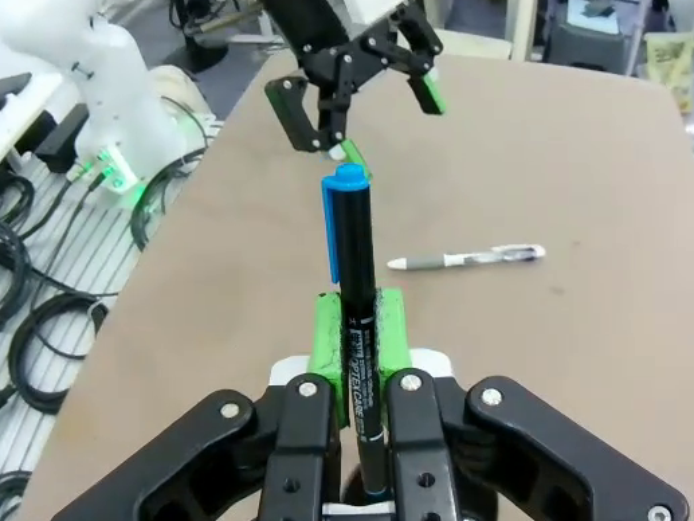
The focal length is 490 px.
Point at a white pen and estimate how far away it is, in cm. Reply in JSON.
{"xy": [465, 261], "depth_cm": 41.7}
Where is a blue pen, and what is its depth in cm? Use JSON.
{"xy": [355, 253], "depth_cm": 13.0}
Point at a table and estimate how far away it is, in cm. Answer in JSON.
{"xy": [568, 152], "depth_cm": 50.1}
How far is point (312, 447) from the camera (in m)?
0.083
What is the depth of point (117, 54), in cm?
59.0
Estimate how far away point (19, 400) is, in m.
0.503
